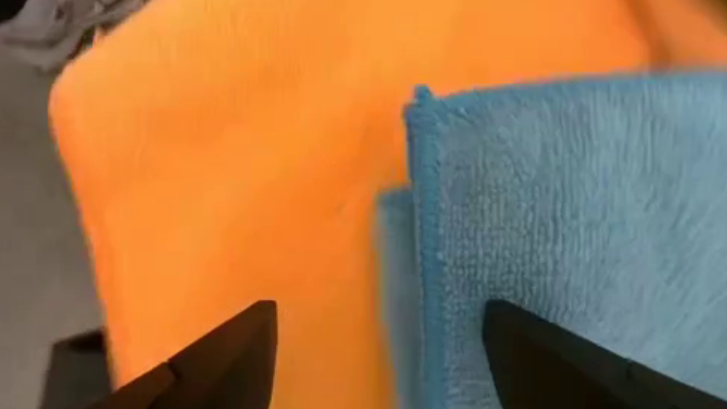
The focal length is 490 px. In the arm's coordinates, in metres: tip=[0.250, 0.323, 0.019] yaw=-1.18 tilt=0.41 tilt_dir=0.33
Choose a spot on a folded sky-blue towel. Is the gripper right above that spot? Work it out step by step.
Folded sky-blue towel: at (615, 248)
Spot straight below the gripper: (377, 308)
Gap right in the image ≈ 0.050 m
Gap up in the image ≈ 0.015 m
Image right, in the arm's axes = (cos(yaw), sin(yaw)) = (cos(-1.18), sin(-1.18)) = (0.381, -0.925)
Image up, in the arm's axes = (-sin(yaw), cos(yaw)) = (0.925, 0.381)
Move = gap right × image right + gap up × image up = 0.050 × (0.381, -0.925) + 0.015 × (0.925, 0.381) = (0.033, -0.041) m
New position = tip + move = (0.250, 0.323) + (0.033, -0.041) = (0.283, 0.282) m
Distance to move = √(0.033² + (-0.041)²) = 0.053 m
Lined up (within 0.02 m)? 0.053 ≥ 0.02, so no
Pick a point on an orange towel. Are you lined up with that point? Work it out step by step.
Orange towel: at (273, 160)
Spot straight below the gripper: (377, 308)
Gap right in the image ≈ -0.029 m
Gap up in the image ≈ 0.041 m
Image right, in the arm's axes = (cos(yaw), sin(yaw)) = (cos(-1.18), sin(-1.18)) = (0.381, -0.925)
Image up, in the arm's axes = (-sin(yaw), cos(yaw)) = (0.925, 0.381)
Move = gap right × image right + gap up × image up = -0.029 × (0.381, -0.925) + 0.041 × (0.925, 0.381) = (0.027, 0.042) m
New position = tip + move = (0.250, 0.323) + (0.027, 0.042) = (0.277, 0.365) m
Distance to move = √(0.027² + 0.042²) = 0.050 m
Lined up (within 0.02 m)? 0.050 ≥ 0.02, so no
